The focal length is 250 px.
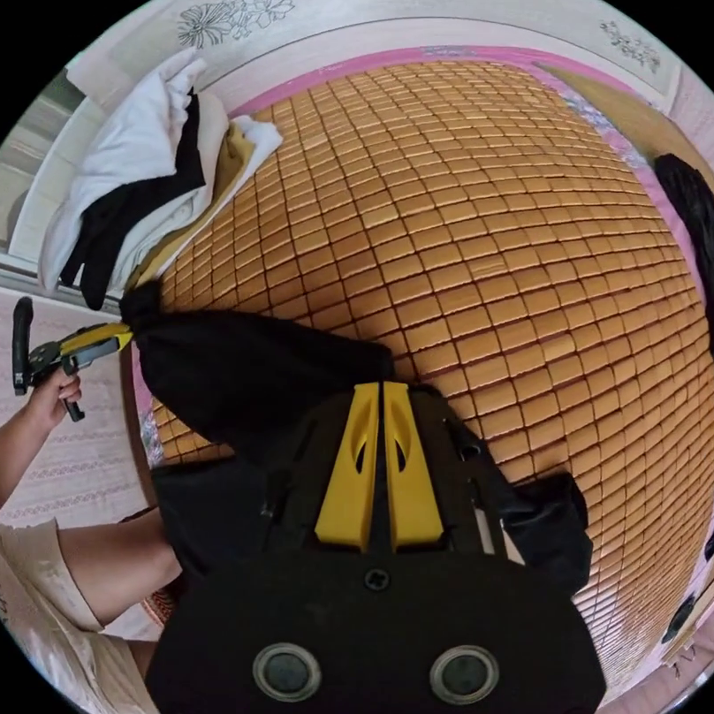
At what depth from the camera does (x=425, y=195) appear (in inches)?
9.40

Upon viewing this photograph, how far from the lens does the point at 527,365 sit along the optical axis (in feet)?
0.645

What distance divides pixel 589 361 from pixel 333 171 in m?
0.367

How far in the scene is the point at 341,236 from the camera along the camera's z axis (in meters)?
0.254

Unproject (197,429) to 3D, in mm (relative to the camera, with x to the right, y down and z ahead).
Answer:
(-203, 84, 266)

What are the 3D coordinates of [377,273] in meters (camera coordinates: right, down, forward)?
(0.020, -0.083, 0.239)

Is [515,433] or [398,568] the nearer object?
[398,568]

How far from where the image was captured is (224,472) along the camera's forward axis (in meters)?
0.252

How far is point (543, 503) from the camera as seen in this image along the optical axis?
16.8 centimetres

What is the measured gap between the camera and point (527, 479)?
183 mm

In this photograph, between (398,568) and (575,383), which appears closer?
(398,568)

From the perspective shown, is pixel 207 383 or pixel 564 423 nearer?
pixel 564 423

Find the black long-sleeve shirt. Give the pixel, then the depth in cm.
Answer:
[245,368], 25.3 cm

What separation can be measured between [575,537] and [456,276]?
309 millimetres

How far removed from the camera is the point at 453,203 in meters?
0.232

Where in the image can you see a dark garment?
(713, 244)

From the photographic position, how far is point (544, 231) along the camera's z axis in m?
0.206

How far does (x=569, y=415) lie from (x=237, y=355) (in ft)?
1.154

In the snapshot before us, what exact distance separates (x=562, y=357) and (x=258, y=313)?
0.322 metres
